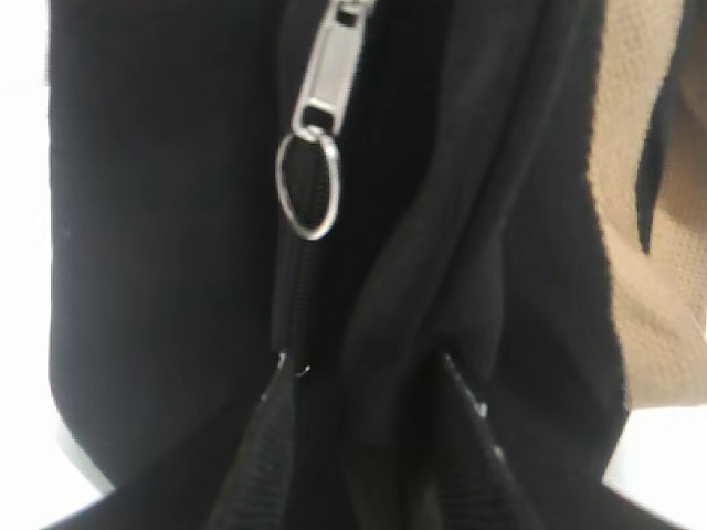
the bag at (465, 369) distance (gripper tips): 2.5 centimetres
